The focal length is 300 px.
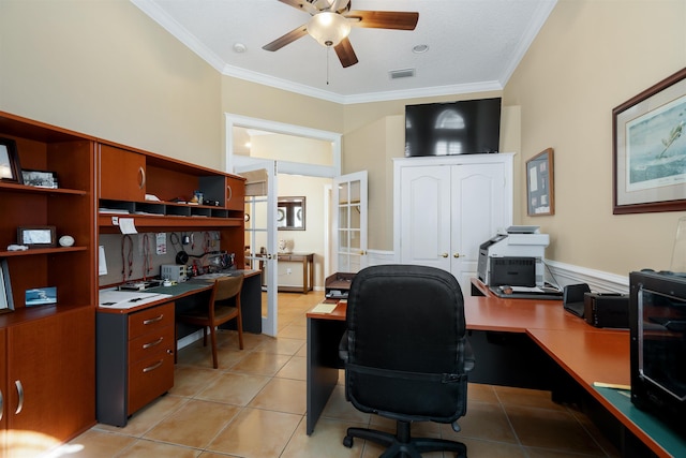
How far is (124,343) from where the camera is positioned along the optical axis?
1.97 m

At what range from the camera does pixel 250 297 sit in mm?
3717

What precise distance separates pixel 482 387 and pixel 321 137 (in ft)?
12.0

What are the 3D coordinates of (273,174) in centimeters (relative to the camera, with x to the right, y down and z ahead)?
(-85, -67, 367)

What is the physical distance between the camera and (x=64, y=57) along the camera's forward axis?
2.14 m

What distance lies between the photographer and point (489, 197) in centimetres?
372

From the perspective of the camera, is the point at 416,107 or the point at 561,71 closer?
the point at 561,71

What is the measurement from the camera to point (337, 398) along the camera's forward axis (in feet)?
7.84

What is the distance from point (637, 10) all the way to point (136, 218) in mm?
3395

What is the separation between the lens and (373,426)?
2055mm

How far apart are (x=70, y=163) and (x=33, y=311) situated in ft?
3.10

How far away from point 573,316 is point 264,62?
3966 millimetres

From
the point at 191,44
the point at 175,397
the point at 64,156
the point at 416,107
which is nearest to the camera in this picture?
the point at 64,156

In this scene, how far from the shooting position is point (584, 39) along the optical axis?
214 centimetres

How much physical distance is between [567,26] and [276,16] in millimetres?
2512

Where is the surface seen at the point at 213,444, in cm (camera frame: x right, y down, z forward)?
(-80, 134, 186)

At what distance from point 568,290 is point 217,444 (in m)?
2.44

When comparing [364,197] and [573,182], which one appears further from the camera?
[364,197]

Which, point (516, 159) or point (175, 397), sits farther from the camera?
point (516, 159)

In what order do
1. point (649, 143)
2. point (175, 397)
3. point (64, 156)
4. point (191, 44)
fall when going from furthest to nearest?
point (191, 44) > point (175, 397) > point (64, 156) > point (649, 143)

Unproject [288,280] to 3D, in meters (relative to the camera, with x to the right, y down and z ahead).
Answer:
(-1.08, 1.03, 5.98)

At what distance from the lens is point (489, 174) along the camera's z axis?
372 centimetres

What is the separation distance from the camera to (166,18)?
114 inches
